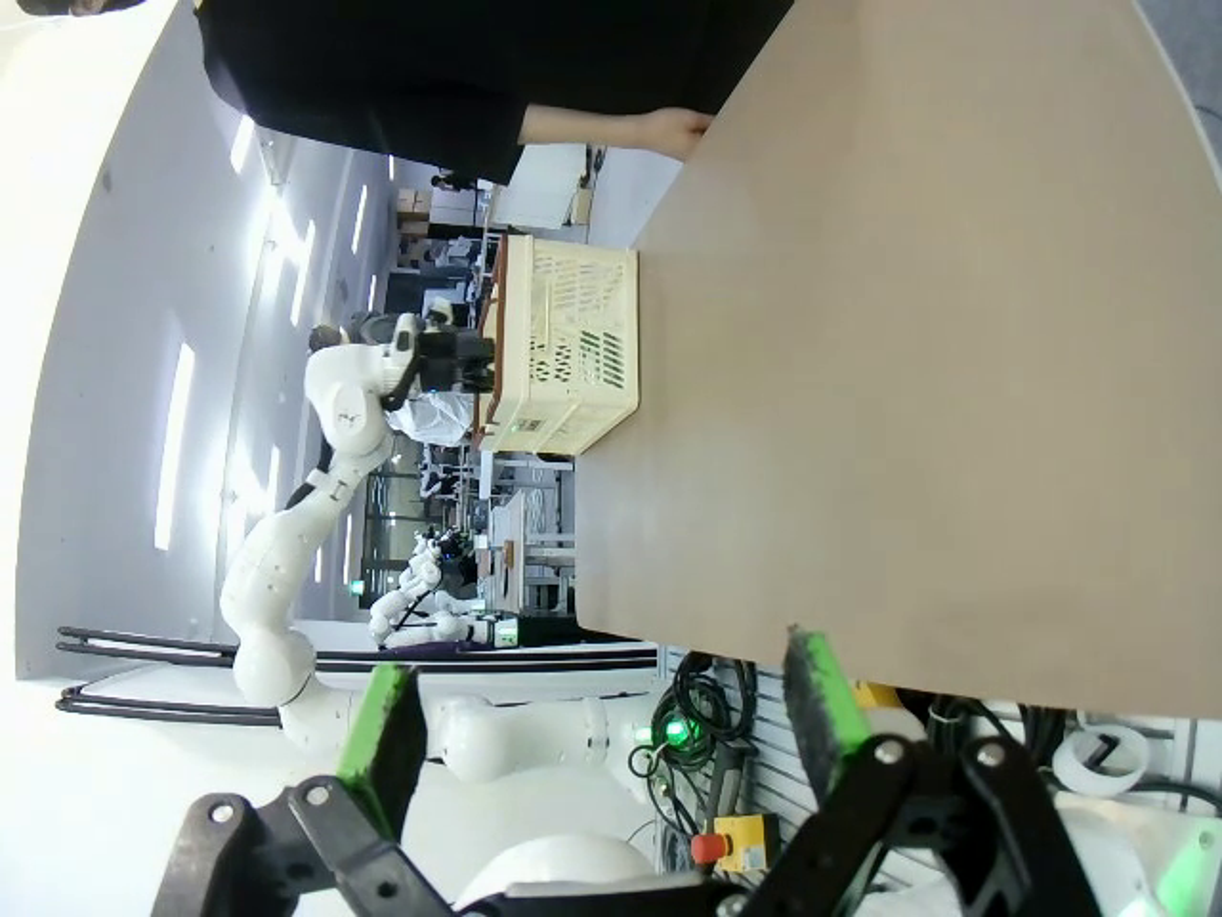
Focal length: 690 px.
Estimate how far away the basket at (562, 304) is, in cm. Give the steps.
Actual size ~ 19.8 cm
Edge pixels: (497, 343), (636, 355)
Size in pixels = sqrt((636 - 497)**2 + (355 - 343)**2) = 140 px
Distance from the camera = focal length * actual size / size in pixels = 690 * 19.8 / 140 = 97.6 cm
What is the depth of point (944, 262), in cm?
38.0
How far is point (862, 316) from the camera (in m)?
0.469
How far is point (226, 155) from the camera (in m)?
3.658
